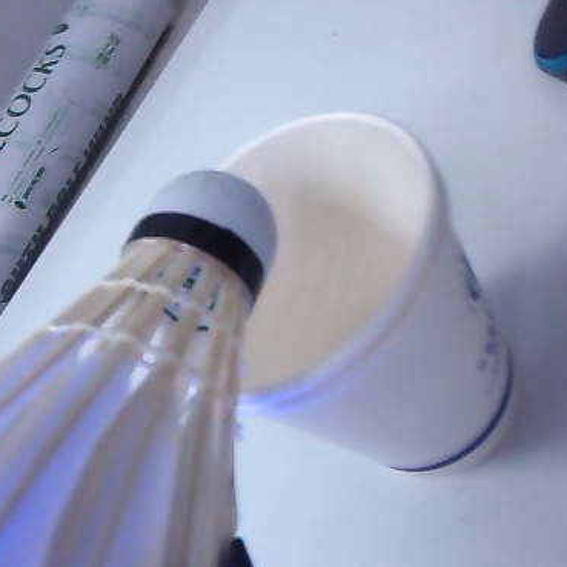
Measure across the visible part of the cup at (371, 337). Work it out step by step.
Physical size ≈ 9.2 cm
Edges: (352, 113), (383, 464)
Size in the image = sqrt((383 - 352)^2 + (464 - 113)^2) = 352 px
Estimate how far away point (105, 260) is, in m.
0.351
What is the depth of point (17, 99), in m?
0.492
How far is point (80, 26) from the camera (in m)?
0.508
